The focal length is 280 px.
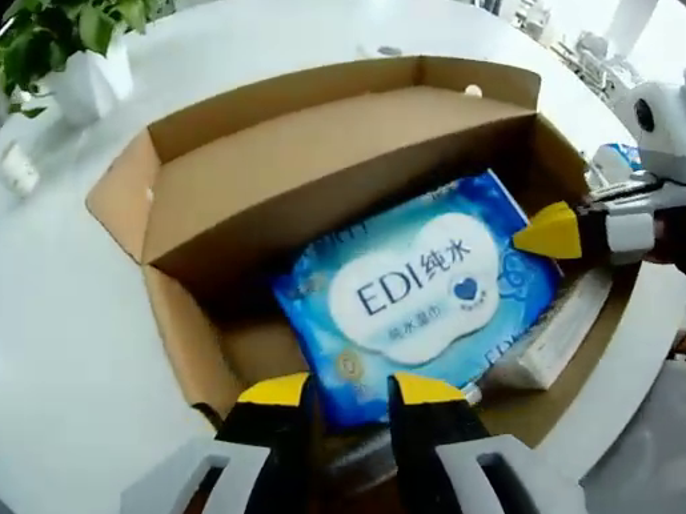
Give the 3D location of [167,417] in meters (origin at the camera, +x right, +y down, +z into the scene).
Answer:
(-0.127, 0.115, 0.148)

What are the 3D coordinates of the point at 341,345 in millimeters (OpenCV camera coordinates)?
(-1, 43, 134)

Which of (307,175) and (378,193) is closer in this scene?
(307,175)

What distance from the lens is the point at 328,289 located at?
0.14 meters

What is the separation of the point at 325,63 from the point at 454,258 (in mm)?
327

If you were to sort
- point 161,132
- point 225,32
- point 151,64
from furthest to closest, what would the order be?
point 225,32 > point 151,64 > point 161,132

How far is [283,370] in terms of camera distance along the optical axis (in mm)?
168

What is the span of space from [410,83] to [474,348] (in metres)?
0.29

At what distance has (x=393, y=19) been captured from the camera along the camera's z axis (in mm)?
435

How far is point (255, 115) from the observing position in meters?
0.22

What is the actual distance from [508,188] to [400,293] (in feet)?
0.60

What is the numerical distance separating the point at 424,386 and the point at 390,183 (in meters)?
0.11

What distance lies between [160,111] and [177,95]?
0.04m

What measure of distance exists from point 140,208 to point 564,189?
0.31 metres

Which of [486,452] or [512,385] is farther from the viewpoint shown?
[512,385]

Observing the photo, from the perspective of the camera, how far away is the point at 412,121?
170mm

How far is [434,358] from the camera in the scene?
0.435 ft

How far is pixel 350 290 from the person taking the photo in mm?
144

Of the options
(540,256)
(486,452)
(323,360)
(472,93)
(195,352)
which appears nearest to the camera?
(486,452)

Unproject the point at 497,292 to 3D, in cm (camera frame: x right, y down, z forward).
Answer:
(9.0, 2.1, 14.6)

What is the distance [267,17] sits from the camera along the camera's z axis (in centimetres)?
41.2

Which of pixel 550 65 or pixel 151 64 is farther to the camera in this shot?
pixel 550 65

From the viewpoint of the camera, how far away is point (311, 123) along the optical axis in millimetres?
200
